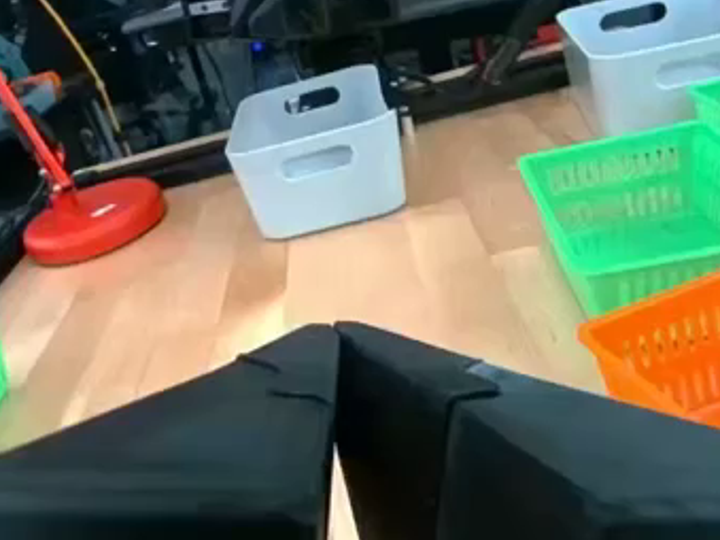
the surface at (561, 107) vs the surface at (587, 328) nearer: The surface at (587, 328)
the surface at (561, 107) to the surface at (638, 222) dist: 26.1 centimeters
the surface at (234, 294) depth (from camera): 51.3 centimeters
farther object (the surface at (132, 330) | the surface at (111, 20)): The surface at (111, 20)
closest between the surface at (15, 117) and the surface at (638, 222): The surface at (638, 222)
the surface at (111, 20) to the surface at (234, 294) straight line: 252.0 centimeters
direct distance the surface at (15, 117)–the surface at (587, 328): 58.7 centimeters
